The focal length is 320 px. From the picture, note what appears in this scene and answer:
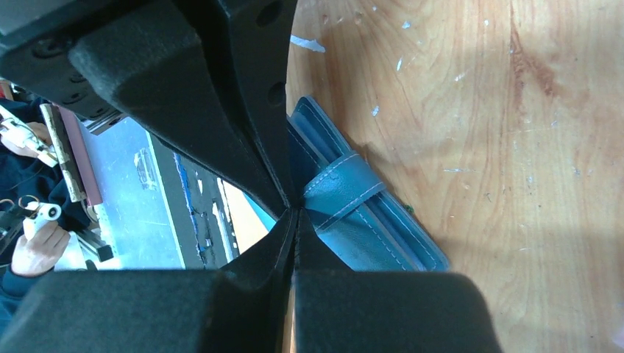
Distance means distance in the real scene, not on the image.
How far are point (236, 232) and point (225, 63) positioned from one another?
0.185 m

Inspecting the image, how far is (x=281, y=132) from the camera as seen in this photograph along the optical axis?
11.8cm

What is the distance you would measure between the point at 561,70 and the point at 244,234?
20.9 centimetres

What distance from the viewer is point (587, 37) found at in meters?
0.085

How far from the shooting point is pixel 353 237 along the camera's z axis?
13.8cm

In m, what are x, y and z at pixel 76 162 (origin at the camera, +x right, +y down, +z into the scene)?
(-0.407, -0.021, 0.550)

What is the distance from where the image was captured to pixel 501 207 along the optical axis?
110 millimetres

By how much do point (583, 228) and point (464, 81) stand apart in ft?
0.191

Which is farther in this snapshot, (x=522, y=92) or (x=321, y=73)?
(x=321, y=73)

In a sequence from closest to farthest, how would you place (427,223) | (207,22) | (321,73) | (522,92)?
1. (207,22)
2. (522,92)
3. (427,223)
4. (321,73)

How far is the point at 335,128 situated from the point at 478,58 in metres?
0.065

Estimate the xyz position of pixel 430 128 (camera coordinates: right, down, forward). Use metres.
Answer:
(0.046, -0.018, 0.121)

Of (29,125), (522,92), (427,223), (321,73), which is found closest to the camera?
(522,92)

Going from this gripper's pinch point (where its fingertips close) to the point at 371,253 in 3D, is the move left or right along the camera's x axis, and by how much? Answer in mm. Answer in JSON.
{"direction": "right", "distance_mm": 33}

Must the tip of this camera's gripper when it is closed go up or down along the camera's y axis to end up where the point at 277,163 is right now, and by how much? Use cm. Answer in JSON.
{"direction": "up", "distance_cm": 2.4}

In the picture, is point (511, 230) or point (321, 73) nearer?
point (511, 230)

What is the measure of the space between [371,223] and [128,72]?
10.3 centimetres

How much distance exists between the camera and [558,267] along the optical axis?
10.2 centimetres

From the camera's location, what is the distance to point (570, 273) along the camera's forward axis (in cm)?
10.0

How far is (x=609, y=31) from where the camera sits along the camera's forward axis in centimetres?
8.2

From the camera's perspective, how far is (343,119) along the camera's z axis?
14.9 cm

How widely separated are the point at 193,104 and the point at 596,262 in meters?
0.126

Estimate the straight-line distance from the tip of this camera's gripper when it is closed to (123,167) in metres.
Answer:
0.371

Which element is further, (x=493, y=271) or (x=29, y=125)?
(x=29, y=125)

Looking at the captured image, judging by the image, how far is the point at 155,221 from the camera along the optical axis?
381 mm

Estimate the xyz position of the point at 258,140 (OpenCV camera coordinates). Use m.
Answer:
(-0.018, -0.012, 0.112)

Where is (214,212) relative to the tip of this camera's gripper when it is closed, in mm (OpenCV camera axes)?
(-75, 13, 121)
